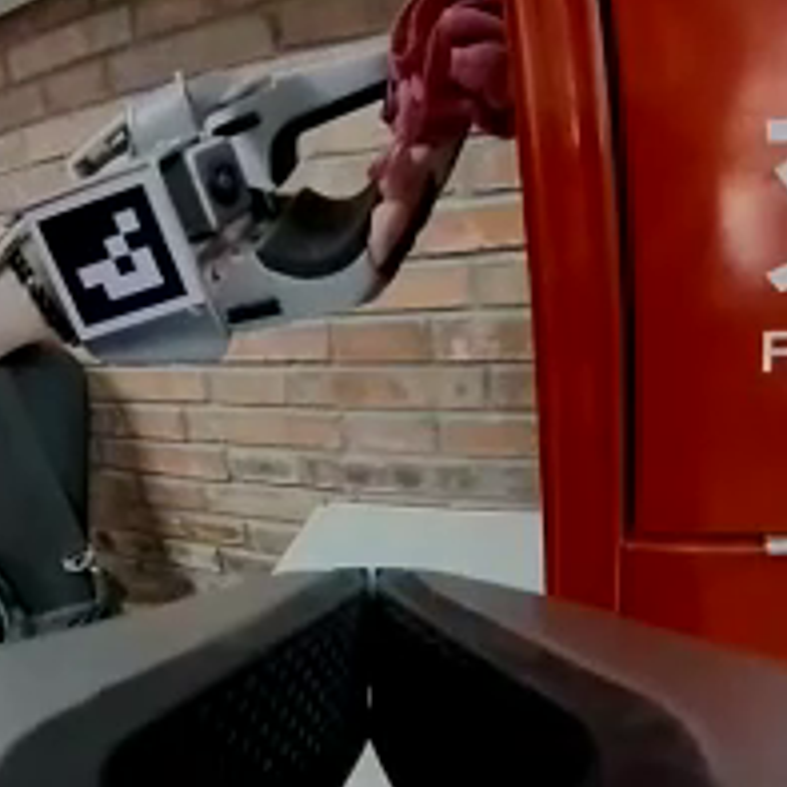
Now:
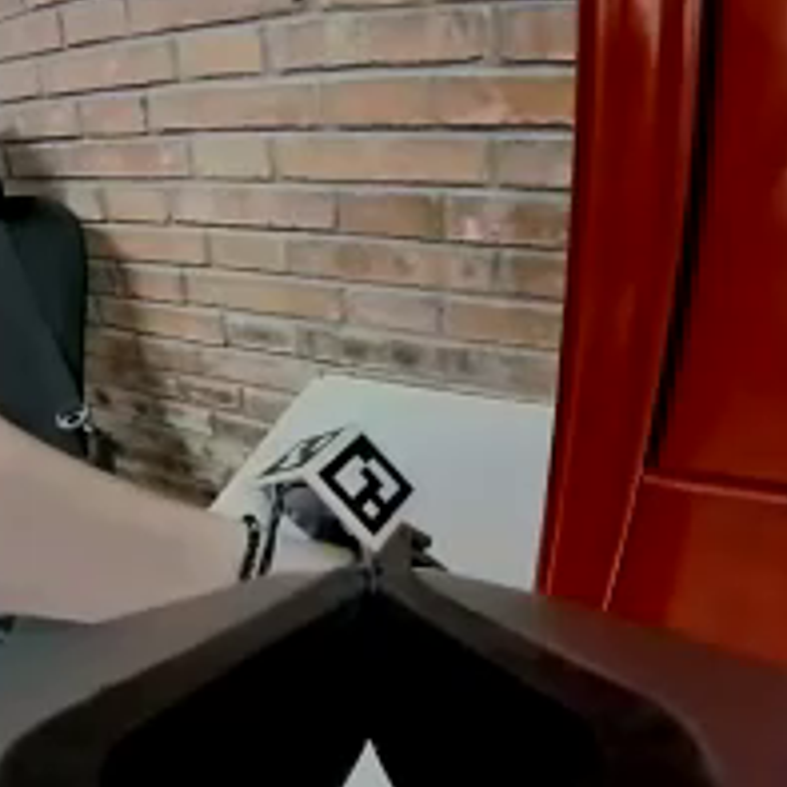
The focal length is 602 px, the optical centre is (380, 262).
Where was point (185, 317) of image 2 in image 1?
[187, 454]
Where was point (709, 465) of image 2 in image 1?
[677, 527]
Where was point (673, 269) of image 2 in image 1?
[620, 365]
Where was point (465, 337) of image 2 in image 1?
[463, 453]
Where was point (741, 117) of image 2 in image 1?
[655, 240]
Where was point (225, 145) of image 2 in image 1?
hidden
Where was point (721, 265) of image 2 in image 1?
[658, 357]
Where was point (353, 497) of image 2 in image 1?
hidden
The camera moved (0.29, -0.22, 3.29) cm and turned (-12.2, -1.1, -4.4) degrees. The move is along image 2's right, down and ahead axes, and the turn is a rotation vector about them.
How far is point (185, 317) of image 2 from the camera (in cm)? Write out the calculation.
Same point in image 1: (187, 454)
Lens distortion: too large to triangulate
Depth by eye ≈ 80.7 cm
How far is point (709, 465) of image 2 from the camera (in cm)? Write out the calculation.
Same point in image 1: (677, 527)
Lens distortion: too large to triangulate
Depth by eye ≈ 13.6 cm
